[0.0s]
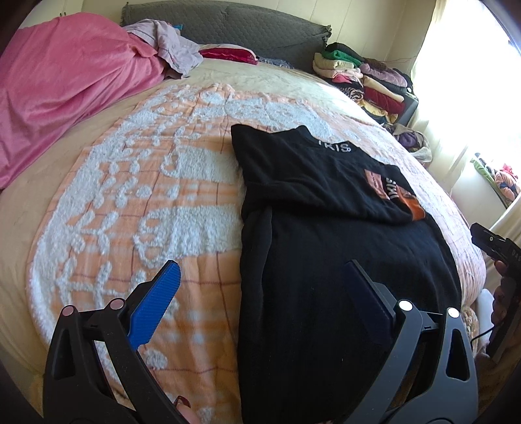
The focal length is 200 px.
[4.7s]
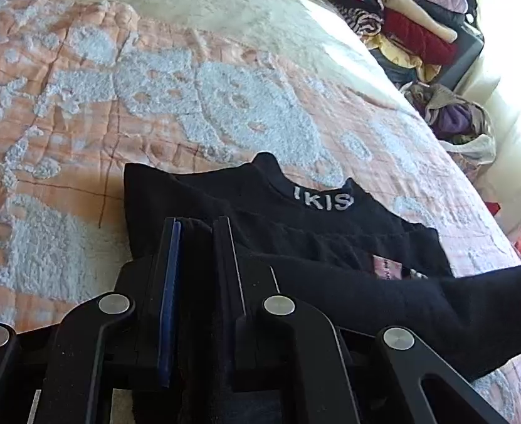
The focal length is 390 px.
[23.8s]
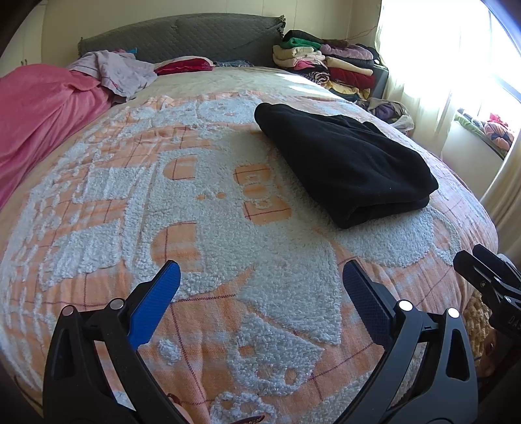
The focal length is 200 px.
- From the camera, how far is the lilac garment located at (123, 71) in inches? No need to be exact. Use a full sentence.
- Looking through the camera, the lilac garment located at (123, 71) is about 24 inches away.
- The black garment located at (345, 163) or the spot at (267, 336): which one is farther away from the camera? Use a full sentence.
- Seen from the camera, of the black garment located at (345, 163) and the spot at (267, 336) the further one is the black garment located at (345, 163).
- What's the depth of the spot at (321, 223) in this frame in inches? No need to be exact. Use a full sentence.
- From the lens, the spot at (321, 223) is about 7 inches away.
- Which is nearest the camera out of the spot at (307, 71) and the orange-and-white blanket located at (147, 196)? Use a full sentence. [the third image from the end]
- The spot at (307, 71) and the orange-and-white blanket located at (147, 196) differ in depth, and the closer of them is the orange-and-white blanket located at (147, 196).
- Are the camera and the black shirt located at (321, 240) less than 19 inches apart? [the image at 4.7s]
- Yep.
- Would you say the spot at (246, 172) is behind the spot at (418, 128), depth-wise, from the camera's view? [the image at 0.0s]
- Nope.
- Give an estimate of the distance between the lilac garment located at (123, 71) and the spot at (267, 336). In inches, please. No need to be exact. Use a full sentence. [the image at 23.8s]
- The spot at (267, 336) lies at a distance from the lilac garment located at (123, 71) of about 43 inches.
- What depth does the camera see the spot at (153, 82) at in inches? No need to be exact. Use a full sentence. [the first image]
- The spot at (153, 82) has a depth from the camera of 20 inches.
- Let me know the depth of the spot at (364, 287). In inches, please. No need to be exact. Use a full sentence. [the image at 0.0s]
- Seen from the camera, the spot at (364, 287) lies at a depth of 3 inches.
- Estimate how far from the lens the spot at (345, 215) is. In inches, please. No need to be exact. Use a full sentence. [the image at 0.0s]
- Looking through the camera, the spot at (345, 215) is about 9 inches away.
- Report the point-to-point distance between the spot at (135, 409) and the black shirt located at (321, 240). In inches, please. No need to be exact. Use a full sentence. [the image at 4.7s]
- Taking depth into account, the spot at (135, 409) and the black shirt located at (321, 240) are 9 inches apart.
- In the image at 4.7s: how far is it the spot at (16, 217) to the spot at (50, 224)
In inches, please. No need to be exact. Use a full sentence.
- A string stretched from the spot at (16, 217) to the spot at (50, 224) would measure 1 inch.
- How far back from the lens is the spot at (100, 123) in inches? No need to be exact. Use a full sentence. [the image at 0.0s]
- The z-distance from the camera to the spot at (100, 123) is 12 inches.
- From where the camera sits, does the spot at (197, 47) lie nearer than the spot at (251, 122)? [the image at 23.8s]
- Nope.
